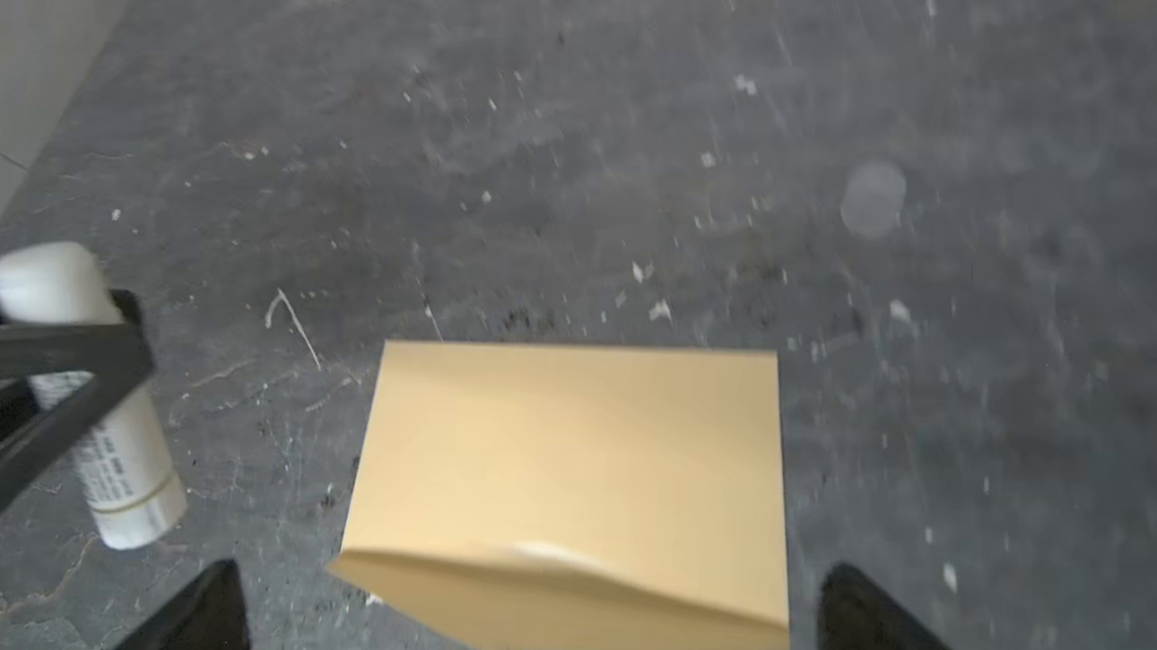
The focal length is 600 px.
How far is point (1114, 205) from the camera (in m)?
0.28
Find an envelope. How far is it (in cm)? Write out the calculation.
Location: (563, 519)
Opposite edges: (353, 493), (783, 507)
Span in pixels = sqrt((783 - 353)^2 + (507 - 493)^2) = 430 px
Actual span: about 21.9 cm
Depth = focal length * actual span / span in pixels = 600 * 21.9 / 430 = 30.6 cm
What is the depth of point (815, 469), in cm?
26.9
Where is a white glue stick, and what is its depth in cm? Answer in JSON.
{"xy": [43, 283], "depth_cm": 16.4}
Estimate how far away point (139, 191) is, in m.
0.50
